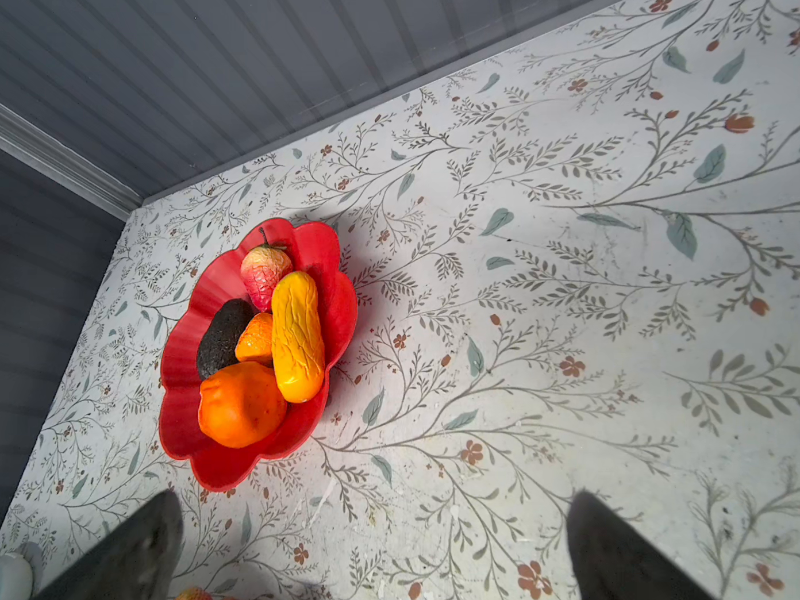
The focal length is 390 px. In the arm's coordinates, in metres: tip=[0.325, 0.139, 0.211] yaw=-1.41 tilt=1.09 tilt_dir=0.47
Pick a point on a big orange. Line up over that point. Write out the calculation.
Big orange: at (243, 406)
Spot straight below the gripper: (529, 529)
Error right in the picture ≈ -0.203 m
Error up in the picture ≈ 0.087 m
Picture right, in the arm's axes = (cos(yaw), sin(yaw)) = (cos(-1.41), sin(-1.41)) = (0.160, -0.987)
Picture up, in the arm's axes = (-sin(yaw), cos(yaw)) = (0.987, 0.160)
Move = error right × picture right + error up × picture up = -0.203 × (0.160, -0.987) + 0.087 × (0.987, 0.160) = (0.053, 0.214) m
Target = tip + move = (0.325, 0.139) + (0.053, 0.214) = (0.378, 0.353) m
Distance to move = √(0.053² + 0.214²) = 0.220 m
Lined up to begin with (within 0.02 m)? 0.220 ≥ 0.02, so no
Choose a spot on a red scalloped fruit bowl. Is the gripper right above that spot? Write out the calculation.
Red scalloped fruit bowl: at (220, 465)
Spot straight below the gripper: (529, 529)
Error right in the picture ≈ -0.246 m
Error up in the picture ≈ 0.049 m
Picture right, in the arm's axes = (cos(yaw), sin(yaw)) = (cos(-1.41), sin(-1.41)) = (0.160, -0.987)
Picture up, in the arm's axes = (-sin(yaw), cos(yaw)) = (0.987, 0.160)
Move = error right × picture right + error up × picture up = -0.246 × (0.160, -0.987) + 0.049 × (0.987, 0.160) = (0.009, 0.251) m
Target = tip + move = (0.325, 0.139) + (0.009, 0.251) = (0.334, 0.390) m
Distance to move = √(0.009² + 0.251²) = 0.251 m
Lined up (within 0.02 m)? 0.251 ≥ 0.02, so no
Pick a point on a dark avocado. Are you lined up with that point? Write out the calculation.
Dark avocado: at (236, 312)
Spot straight below the gripper: (529, 529)
Error right in the picture ≈ -0.260 m
Error up in the picture ≈ 0.196 m
Picture right, in the arm's axes = (cos(yaw), sin(yaw)) = (cos(-1.41), sin(-1.41)) = (0.160, -0.987)
Picture up, in the arm's axes = (-sin(yaw), cos(yaw)) = (0.987, 0.160)
Move = error right × picture right + error up × picture up = -0.260 × (0.160, -0.987) + 0.196 × (0.987, 0.160) = (0.152, 0.288) m
Target = tip + move = (0.325, 0.139) + (0.152, 0.288) = (0.477, 0.427) m
Distance to move = √(0.152² + 0.288²) = 0.326 m
Lined up (within 0.02 m)? 0.326 ≥ 0.02, so no
